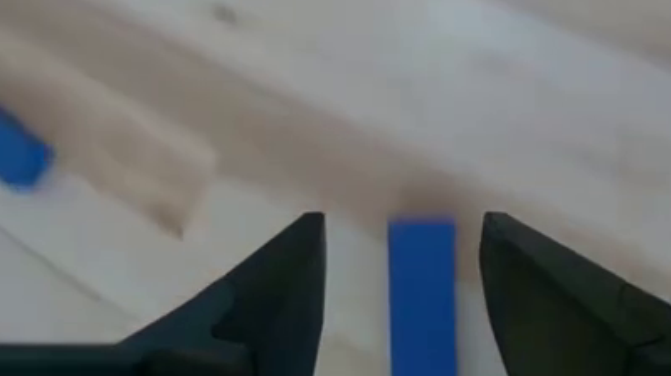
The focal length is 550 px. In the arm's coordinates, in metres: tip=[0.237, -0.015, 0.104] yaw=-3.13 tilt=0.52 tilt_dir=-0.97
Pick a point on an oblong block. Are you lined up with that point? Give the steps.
Oblong block: pixel (422, 314)
Where the gripper would land: (468, 213)
Offset right in the picture ≈ -0.016 m
Offset up in the picture ≈ -0.038 m
Picture right, in the arm's axes = (cos(yaw), sin(yaw)) = (cos(-3.13), sin(-3.13)) = (-1.000, -0.012)
Picture up, in the arm's axes = (-sin(yaw), cos(yaw)) = (0.012, -1.000)
Move = offset right · picture right + offset up · picture up = -0.016 · (-1.000, -0.012) + (-0.038) · (0.012, -1.000) = (0.016, 0.038) m
Goal = tip + move = (0.237, -0.015) + (0.016, 0.038) = (0.253, 0.023) m
Distance to move = √(0.016² + 0.038²) = 0.041 m
Lined up (within 0.02 m)? 0.041 ≥ 0.02, so no
